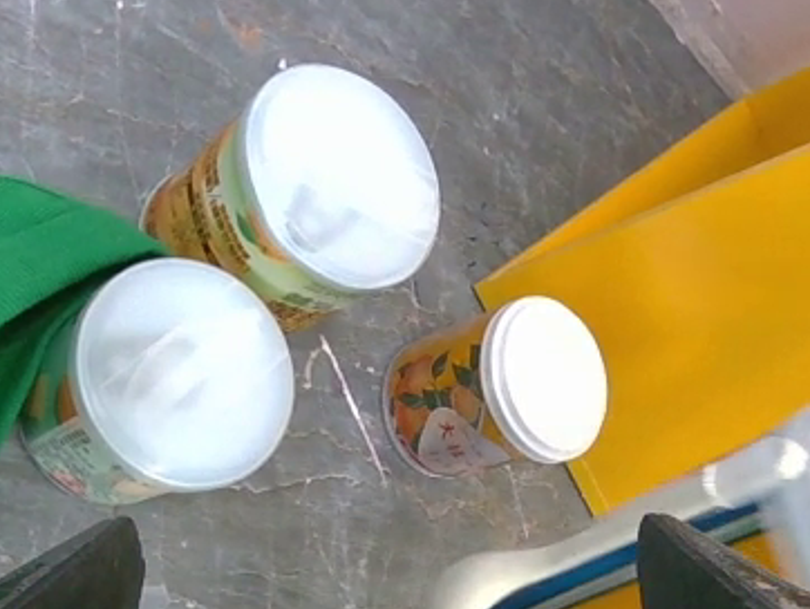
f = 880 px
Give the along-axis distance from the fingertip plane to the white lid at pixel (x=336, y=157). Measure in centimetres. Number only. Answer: 16.3
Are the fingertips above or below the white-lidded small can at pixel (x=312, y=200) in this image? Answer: below
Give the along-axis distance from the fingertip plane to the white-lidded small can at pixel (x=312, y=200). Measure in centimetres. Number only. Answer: 14.8
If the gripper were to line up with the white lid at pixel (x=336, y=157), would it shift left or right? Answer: left
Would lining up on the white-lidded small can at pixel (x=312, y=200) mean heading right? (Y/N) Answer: N
